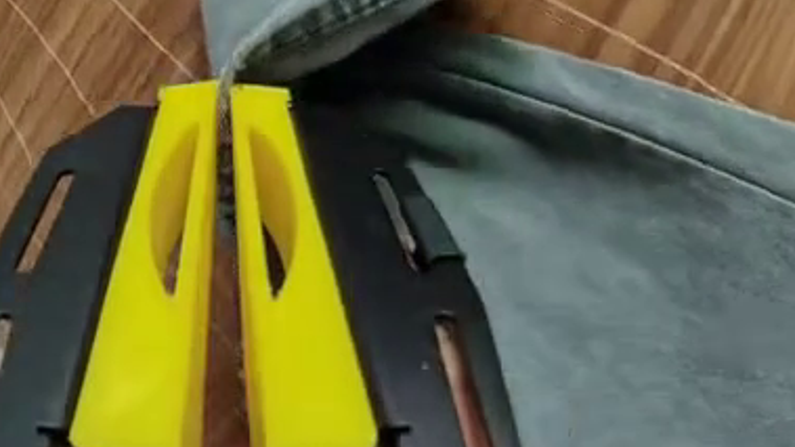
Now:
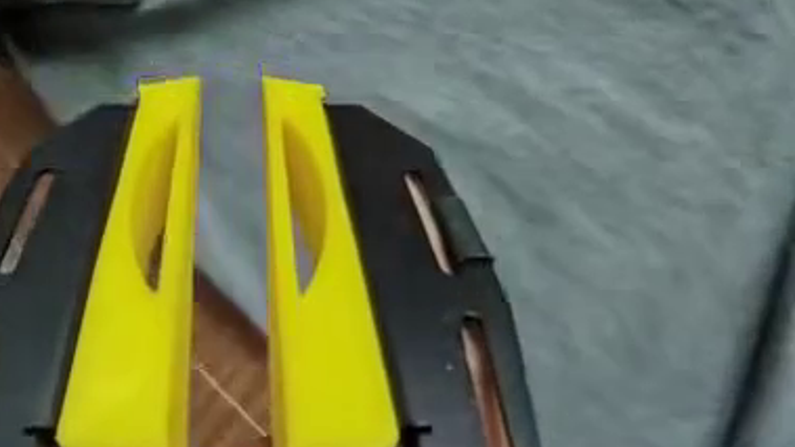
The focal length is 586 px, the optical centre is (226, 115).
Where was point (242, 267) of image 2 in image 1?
out of view
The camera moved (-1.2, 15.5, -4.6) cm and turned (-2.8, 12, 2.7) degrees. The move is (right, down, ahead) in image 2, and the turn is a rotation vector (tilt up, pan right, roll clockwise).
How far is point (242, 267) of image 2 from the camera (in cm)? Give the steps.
Match in image 1: out of view, so can't triangulate
Depth ≈ 26.8 cm
